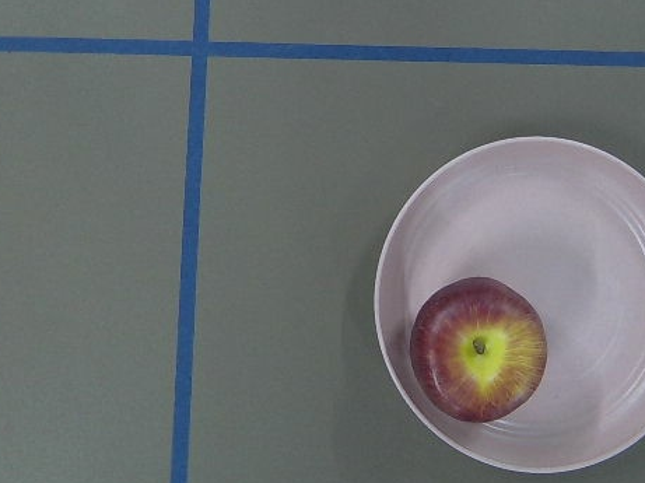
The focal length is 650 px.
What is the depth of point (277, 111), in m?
0.426
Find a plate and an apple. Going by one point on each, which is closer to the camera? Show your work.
Plate: at (571, 249), depth ≈ 41.8 cm
Apple: at (477, 350), depth ≈ 34.6 cm
Compare the depths: 34.6 < 41.8
Closer to the camera: apple
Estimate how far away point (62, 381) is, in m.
0.405
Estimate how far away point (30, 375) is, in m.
0.405
